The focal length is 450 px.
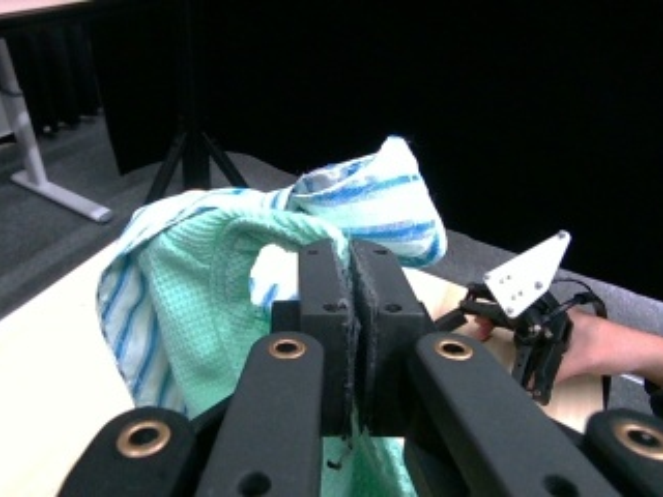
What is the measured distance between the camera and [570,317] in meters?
0.456

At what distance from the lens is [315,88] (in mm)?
1378

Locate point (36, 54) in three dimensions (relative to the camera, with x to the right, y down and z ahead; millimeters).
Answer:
(-1303, -856, 1890)

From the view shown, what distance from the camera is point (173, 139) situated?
1.651 m

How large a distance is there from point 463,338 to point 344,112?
1.362m

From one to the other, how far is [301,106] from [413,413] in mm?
1450

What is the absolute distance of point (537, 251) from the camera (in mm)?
414

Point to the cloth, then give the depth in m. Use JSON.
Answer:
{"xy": [206, 301], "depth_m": 0.148}

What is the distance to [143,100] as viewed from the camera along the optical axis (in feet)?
5.066

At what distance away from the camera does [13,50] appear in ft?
5.906

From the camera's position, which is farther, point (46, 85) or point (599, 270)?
point (46, 85)

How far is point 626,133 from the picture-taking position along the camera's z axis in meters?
1.028

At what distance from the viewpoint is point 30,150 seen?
1623mm

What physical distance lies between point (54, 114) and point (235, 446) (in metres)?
2.521

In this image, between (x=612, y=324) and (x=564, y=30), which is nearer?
(x=612, y=324)

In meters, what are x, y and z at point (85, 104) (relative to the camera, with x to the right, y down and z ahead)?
(-1.264, -0.742, 2.227)

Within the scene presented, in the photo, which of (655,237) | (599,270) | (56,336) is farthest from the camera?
(599,270)

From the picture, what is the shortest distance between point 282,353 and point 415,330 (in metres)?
0.025
